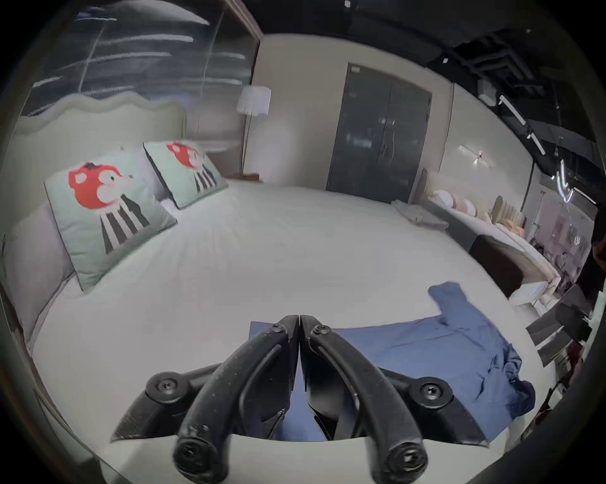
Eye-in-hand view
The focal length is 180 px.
The estimated depth of the surface at (324, 184) from the camera is 9 ft.
Relative to the camera, the surface at (385, 117) sits at a depth of 7 ft.
From the lens, the surface at (400, 178) is about 8 ft away.
Between the surface at (423, 312) and the surface at (360, 116), the object deeper in the scene is the surface at (360, 116).
Looking at the surface at (165, 335) and the surface at (335, 294), the one further back is the surface at (335, 294).
A straight line from the surface at (165, 335) to the surface at (360, 116) would be 10 ft long.
